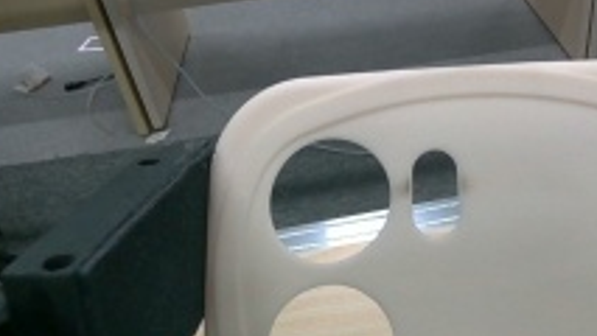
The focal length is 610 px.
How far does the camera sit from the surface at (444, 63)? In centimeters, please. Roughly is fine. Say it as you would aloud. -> One hundred seventy-two centimetres
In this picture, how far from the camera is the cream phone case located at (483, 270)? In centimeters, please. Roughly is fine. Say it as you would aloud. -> Nine centimetres
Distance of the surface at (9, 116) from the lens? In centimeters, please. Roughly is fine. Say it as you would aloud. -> One hundred eighty-nine centimetres
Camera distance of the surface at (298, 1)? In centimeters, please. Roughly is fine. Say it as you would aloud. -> Two hundred twenty centimetres
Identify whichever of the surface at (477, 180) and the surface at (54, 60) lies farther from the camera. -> The surface at (54, 60)
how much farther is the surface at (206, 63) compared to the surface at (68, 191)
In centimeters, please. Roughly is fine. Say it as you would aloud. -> Thirty-eight centimetres
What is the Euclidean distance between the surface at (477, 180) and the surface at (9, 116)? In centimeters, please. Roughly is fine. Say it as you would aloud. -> One hundred ninety-eight centimetres
